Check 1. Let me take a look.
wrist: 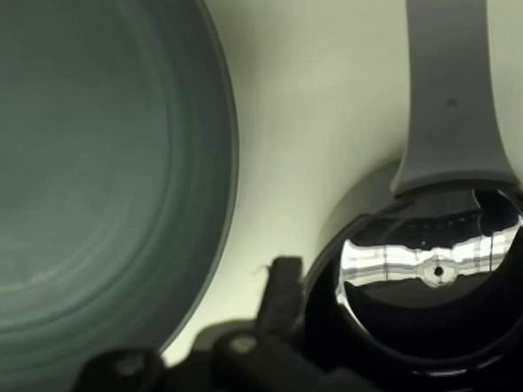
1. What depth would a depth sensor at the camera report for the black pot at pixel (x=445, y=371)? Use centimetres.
About 28.1 cm from the camera.
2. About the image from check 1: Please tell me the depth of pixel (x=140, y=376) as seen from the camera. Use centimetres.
Looks like 10.8 cm.
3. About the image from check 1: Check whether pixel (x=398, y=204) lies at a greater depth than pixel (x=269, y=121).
no
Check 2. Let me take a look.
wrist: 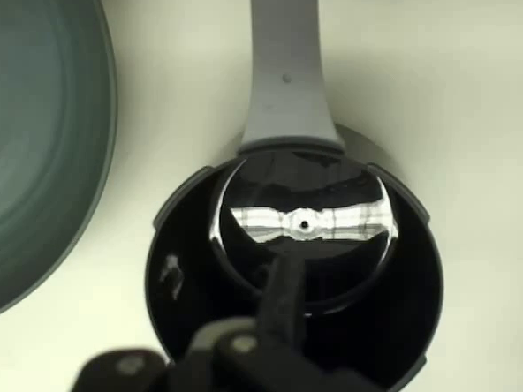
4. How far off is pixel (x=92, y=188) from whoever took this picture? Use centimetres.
It's about 29.4 cm away.
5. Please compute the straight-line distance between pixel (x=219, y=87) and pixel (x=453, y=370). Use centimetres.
approx 19.4 cm
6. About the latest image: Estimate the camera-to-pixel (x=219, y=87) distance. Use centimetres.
Maybe 31.1 cm.
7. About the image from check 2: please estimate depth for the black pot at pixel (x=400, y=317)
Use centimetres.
Looks like 28.2 cm.
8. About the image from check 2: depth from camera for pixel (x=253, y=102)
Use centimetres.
Roughly 23.6 cm.
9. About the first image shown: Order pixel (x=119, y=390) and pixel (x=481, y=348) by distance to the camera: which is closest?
The closer one is pixel (x=119, y=390).
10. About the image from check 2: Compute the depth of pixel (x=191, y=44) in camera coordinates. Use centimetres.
30.7 cm or so.
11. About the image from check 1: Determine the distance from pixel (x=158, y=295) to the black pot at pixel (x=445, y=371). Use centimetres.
Looks like 12.9 cm.
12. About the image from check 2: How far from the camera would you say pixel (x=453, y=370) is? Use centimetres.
Roughly 34.3 cm from the viewpoint.
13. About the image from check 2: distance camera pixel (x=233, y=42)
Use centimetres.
Somewhere near 30.4 cm.
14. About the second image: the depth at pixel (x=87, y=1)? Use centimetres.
That's 27.5 cm.
